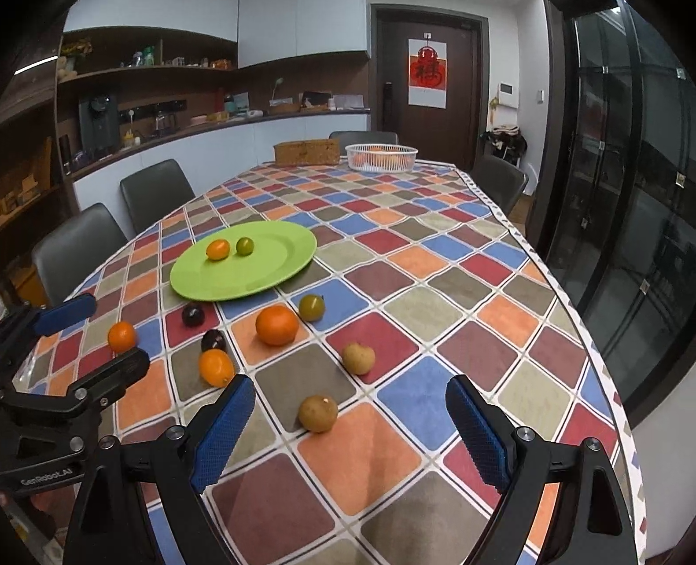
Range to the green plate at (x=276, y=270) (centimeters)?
Roughly 34.3 cm.

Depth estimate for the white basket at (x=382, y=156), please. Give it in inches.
The white basket at (x=382, y=156) sits about 33.1 in away.

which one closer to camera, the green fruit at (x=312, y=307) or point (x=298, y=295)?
The green fruit at (x=312, y=307) is closest.

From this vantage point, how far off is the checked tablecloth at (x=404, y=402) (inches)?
Around 7.8 in.

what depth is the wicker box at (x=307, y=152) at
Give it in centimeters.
I'd estimate 96.6 cm.

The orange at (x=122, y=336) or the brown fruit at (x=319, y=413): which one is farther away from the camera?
The orange.

